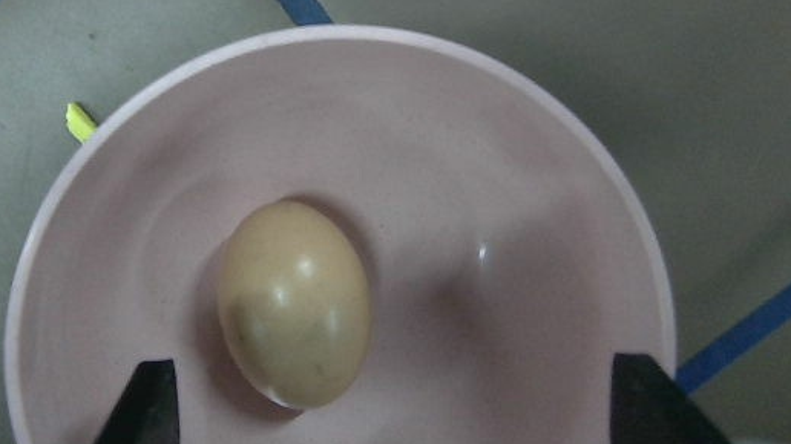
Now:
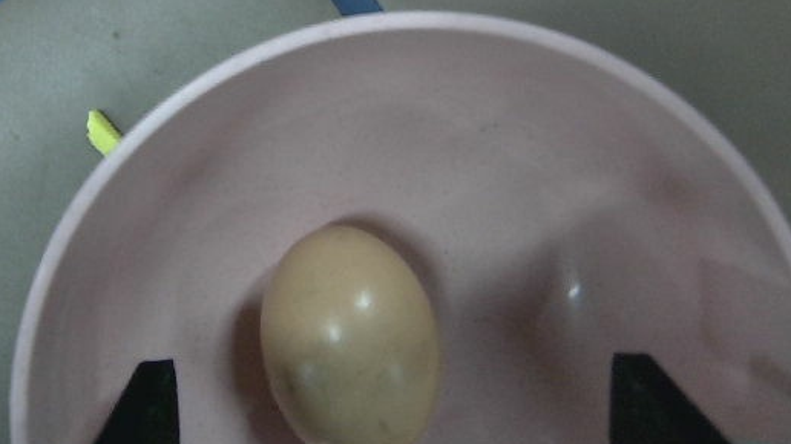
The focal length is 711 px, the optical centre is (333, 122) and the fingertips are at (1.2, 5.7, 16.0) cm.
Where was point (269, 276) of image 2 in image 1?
[225, 244]
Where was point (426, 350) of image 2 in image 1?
[359, 307]
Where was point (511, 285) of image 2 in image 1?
[435, 255]
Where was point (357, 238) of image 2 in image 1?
[300, 210]
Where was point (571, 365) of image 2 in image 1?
[484, 323]
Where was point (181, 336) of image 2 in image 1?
[149, 298]
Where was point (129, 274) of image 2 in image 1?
[104, 244]
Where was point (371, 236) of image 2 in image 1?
[312, 210]
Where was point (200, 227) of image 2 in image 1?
[165, 203]
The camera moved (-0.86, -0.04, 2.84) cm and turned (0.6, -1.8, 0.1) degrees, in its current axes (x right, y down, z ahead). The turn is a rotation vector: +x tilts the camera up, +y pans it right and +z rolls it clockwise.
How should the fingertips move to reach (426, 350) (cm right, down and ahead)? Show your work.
Match in image 1: (359, 307)
Lens distortion: small
Without the rotation = (359, 307) rotated by (-0.6, 1.8, -0.1) degrees = (382, 315)
Disparity in x = 382 - 426 = -44 px
Pixels from centre = 382 - 333 = 49 px
Depth = (focal length × move right - pixels from centre × move ahead) / disparity = (711 × (-0.86) - 49 × 2.84) / (-44) = (-611.46 - 139.16) / (-44) = -750.62 / (-44) = 17.1 cm
Right of the camera = (x - centre x) × depth / focal length = (426 - 333) × 17.1 / 711 = 2.2 cm
Down from the camera = (y - centre y) × depth / focal length = (350 - 122) × 17.1 / 711 = 5.5 cm
Offset = (right, down, depth) - fingertips = (2.2, 5.5, 17.1) - (1.2, 5.7, 16.0) = (1.0, -0.2, 1.1) cm
If I closed now, would that point be between the fingertips? maybe
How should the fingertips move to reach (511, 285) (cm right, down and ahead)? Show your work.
Match in image 1: (435, 255)
Lens distortion: small
Without the rotation = (435, 255) rotated by (-0.6, 1.8, -0.1) degrees = (458, 263)
Disparity in x = 458 - 511 = -53 px
Pixels from centre = 458 - 333 = 125 px
Depth = (focal length × move right - pixels from centre × move ahead) / disparity = (711 × (-0.86) - 125 × 2.84) / (-53) = (-611.46 - 355) / (-53) = -966.46 / (-53) = 18.2 cm
Right of the camera = (x - centre x) × depth / focal length = (511 - 333) × 18.2 / 711 = 4.6 cm
Down from the camera = (y - centre y) × depth / focal length = (285 - 122) × 18.2 / 711 = 4.2 cm
Offset = (right, down, depth) - fingertips = (4.6, 4.2, 18.2) - (1.2, 5.7, 16.0) = (3.4, -1.5, 2.2) cm
If I closed now, would that point be between the fingertips? no
